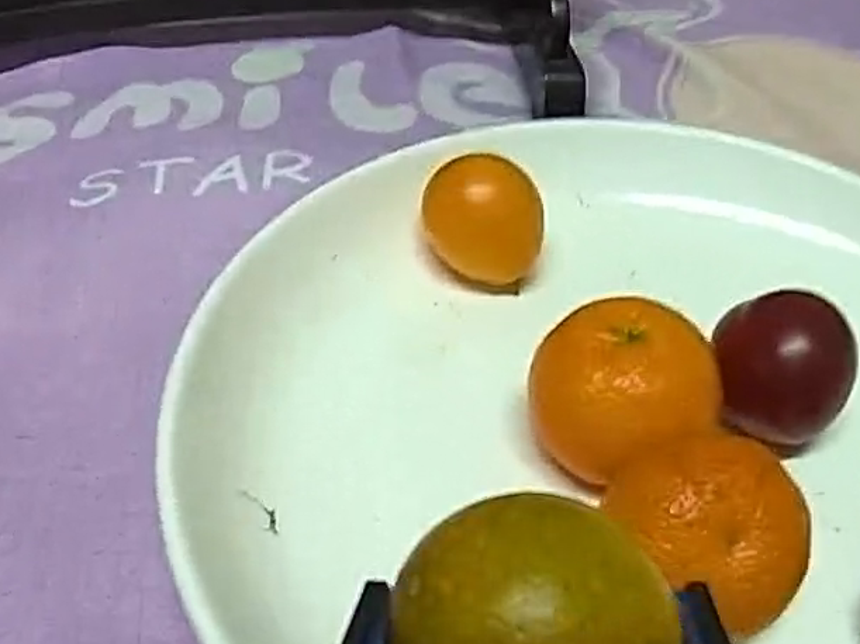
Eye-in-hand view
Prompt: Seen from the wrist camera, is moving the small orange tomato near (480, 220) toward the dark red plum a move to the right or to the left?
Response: right

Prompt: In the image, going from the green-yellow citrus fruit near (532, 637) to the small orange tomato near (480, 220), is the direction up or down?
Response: up

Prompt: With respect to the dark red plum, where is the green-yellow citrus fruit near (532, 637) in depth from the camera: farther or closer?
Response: closer

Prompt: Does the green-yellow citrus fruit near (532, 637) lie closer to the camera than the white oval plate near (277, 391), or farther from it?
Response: closer

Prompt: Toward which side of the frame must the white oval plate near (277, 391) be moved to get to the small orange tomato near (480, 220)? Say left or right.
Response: right

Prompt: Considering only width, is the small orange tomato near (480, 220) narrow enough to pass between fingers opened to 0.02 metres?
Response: no

